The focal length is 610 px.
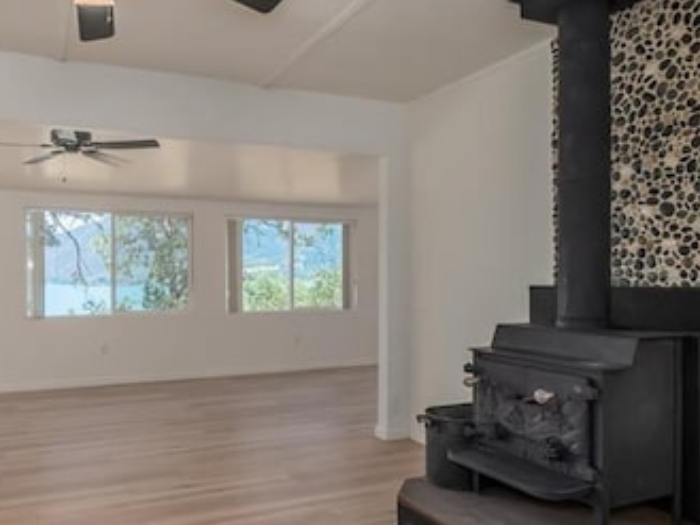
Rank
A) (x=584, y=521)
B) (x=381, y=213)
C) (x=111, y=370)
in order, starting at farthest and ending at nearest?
(x=111, y=370), (x=381, y=213), (x=584, y=521)

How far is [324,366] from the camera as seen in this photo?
8.39 m

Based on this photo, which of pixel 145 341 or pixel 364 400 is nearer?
pixel 364 400

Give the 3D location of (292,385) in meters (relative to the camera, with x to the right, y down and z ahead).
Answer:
(-0.68, 1.42, 6.95)

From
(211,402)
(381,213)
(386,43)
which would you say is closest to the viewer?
(386,43)

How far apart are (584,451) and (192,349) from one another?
5965mm

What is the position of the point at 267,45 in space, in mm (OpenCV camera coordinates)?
(-464, -1179, 3347)

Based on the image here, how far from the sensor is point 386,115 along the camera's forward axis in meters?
4.59

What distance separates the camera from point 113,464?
3.84 m

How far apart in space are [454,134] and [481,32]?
0.94 m

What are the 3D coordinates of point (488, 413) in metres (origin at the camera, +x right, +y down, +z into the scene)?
(0.60, 0.68, 2.79)

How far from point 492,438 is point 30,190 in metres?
5.85

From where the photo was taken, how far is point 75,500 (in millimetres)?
3172

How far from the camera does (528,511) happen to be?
2638 mm

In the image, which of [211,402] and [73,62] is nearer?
[73,62]

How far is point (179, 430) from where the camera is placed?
4.79m

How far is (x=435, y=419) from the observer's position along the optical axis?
9.60 feet

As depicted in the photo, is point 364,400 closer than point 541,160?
No

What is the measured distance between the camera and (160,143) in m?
4.40

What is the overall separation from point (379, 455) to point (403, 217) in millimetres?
1714

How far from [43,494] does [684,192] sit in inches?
140

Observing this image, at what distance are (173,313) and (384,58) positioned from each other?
490 centimetres

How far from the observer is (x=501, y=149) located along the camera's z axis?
379 cm
